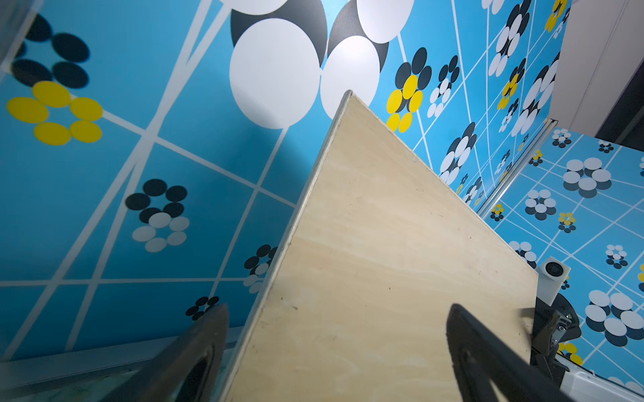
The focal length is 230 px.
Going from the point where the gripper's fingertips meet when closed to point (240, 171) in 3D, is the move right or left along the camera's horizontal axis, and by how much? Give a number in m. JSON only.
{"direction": "left", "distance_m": 0.097}

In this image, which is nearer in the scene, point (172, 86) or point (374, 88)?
point (172, 86)

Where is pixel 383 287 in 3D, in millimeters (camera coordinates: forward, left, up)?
(176, -40, -72)

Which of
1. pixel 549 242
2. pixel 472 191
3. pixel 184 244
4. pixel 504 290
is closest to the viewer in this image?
pixel 184 244

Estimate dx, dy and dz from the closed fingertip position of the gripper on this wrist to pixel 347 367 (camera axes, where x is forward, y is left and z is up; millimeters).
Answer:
(56, -10, -62)

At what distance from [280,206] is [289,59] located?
15.9cm

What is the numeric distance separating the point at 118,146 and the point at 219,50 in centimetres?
10.2

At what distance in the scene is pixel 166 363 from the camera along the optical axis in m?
0.06

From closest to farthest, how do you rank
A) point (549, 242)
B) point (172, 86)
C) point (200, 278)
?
point (172, 86) < point (200, 278) < point (549, 242)

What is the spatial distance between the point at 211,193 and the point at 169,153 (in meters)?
0.05

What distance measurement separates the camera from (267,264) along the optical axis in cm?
33.2

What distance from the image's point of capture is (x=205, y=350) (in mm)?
81

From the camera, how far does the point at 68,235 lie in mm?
177

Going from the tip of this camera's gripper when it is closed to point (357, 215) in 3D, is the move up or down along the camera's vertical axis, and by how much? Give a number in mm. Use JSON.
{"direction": "up", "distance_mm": 33}

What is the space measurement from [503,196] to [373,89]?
3.120 ft

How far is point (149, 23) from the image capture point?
146mm

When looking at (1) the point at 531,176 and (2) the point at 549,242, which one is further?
(1) the point at 531,176

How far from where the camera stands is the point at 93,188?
6.72 inches

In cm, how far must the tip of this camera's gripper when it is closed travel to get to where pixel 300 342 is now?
5.1

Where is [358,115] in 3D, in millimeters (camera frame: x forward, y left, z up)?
(162, -19, 50)

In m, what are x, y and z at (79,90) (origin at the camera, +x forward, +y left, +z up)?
(0.142, 0.161, 0.058)

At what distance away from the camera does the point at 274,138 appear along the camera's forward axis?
0.24 metres

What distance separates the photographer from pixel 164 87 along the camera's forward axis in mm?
167

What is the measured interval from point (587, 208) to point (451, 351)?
1.12m

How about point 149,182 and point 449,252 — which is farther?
point 449,252

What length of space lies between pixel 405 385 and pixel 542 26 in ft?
2.43

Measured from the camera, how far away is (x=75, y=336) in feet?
0.70
